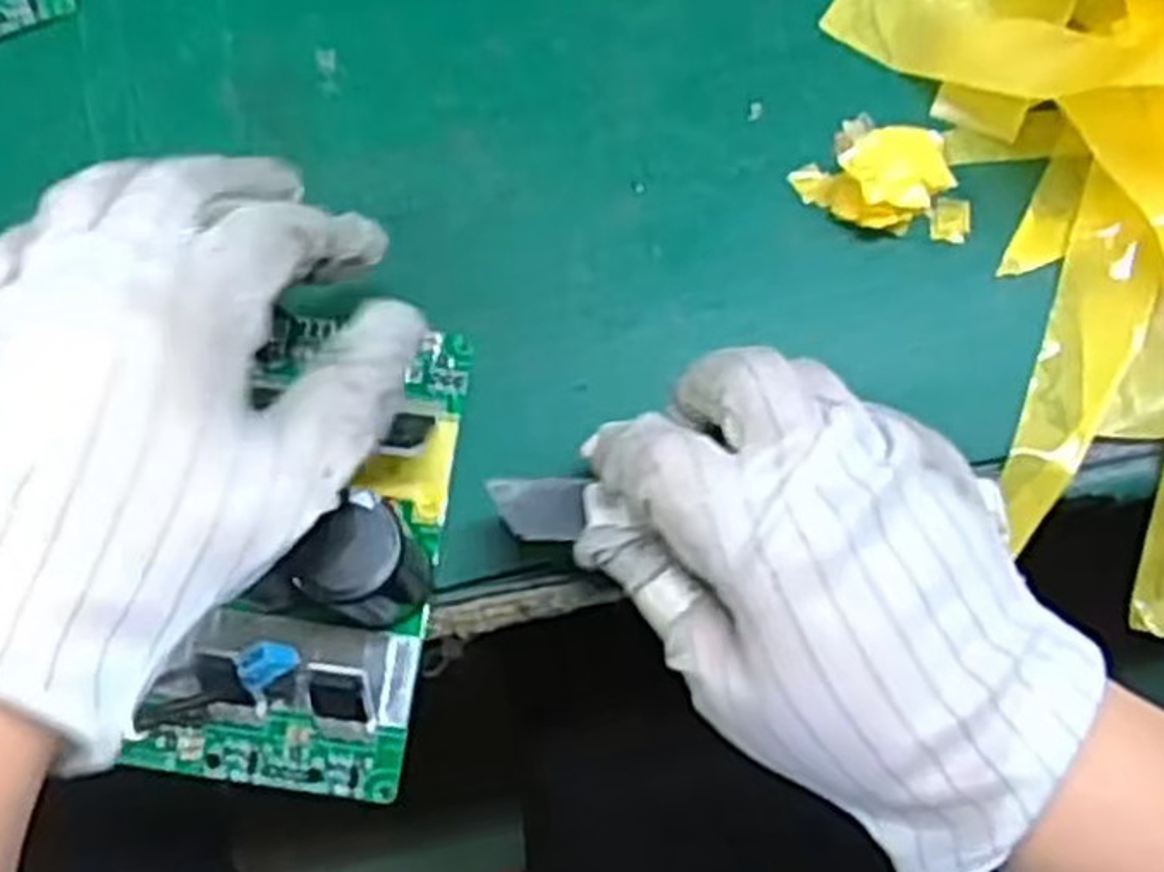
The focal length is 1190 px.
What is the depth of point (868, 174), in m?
0.35
